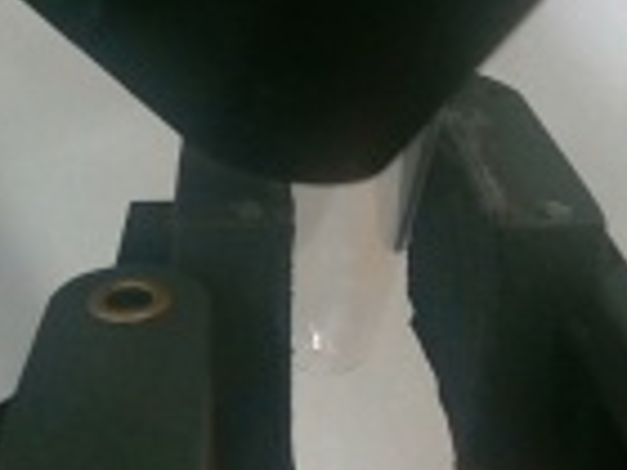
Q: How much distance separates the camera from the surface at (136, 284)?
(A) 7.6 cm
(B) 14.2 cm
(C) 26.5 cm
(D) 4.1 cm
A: (A) 7.6 cm
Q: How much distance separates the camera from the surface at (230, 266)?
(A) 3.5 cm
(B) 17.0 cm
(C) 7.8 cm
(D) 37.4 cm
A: (C) 7.8 cm
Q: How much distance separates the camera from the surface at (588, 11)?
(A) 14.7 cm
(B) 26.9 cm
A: (B) 26.9 cm
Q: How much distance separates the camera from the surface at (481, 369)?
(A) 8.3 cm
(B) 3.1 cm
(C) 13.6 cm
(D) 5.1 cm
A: (A) 8.3 cm
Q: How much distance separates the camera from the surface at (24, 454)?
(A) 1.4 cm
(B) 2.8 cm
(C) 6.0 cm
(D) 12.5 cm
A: (C) 6.0 cm
